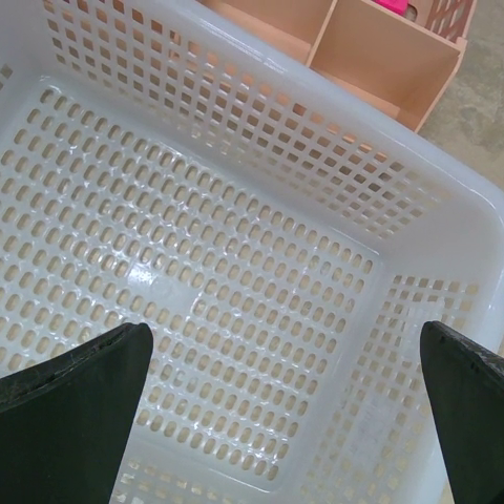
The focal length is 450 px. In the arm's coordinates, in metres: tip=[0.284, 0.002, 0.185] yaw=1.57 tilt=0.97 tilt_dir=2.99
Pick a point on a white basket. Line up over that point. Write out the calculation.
White basket: pixel (485, 210)
Where the gripper would land: (238, 322)
Error right in the picture: about 0.124 m
Error up in the picture: about 0.063 m
Picture right, in the arm's axes = (cos(yaw), sin(yaw)) = (cos(1.57), sin(1.57)) = (0.001, 1.000)
Picture up, in the arm's axes = (-sin(yaw), cos(yaw)) = (-1.000, 0.001)
Move = error right * picture right + error up * picture up = 0.124 * (0.001, 1.000) + 0.063 * (-1.000, 0.001) = (-0.063, 0.124) m
New position = tip + move = (0.284, 0.002) + (-0.063, 0.124) = (0.221, 0.126) m
Distance to move = sqrt((-0.063)^2 + 0.124^2) = 0.139 m
Lined up already (within 0.02 m)? 0.139 >= 0.02, so no
